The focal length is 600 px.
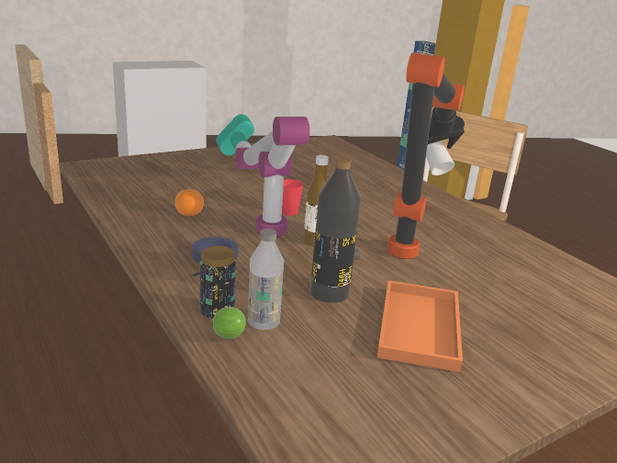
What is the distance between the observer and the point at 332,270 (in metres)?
1.257

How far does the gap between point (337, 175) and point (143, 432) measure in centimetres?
119.8

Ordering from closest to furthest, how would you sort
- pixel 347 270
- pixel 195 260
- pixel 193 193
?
pixel 347 270
pixel 195 260
pixel 193 193

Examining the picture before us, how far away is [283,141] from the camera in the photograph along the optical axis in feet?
4.401

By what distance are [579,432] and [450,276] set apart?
1047 millimetres

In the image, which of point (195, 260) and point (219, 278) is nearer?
point (219, 278)

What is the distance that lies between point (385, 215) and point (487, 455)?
3.000 ft

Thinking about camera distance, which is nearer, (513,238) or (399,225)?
(399,225)

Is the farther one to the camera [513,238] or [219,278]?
[513,238]

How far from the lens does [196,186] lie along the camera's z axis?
72.45 inches

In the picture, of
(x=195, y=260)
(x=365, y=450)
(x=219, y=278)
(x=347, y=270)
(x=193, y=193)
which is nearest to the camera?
(x=365, y=450)

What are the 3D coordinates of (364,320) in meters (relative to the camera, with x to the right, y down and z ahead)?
(0.116, 0.185, 1.240)

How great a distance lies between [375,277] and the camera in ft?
4.610

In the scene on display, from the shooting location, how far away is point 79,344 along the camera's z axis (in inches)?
90.62

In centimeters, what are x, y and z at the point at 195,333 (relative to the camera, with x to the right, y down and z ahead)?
(-21.8, 19.7, 115.4)

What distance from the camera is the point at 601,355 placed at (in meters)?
1.187

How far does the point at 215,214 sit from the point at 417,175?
0.583m

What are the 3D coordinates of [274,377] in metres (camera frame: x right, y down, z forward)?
(-0.061, 0.257, 1.055)

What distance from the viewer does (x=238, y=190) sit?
72.15 inches

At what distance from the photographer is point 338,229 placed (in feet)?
3.988

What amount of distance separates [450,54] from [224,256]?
1.864m

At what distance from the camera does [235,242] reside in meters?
1.461

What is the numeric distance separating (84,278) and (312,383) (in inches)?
77.65
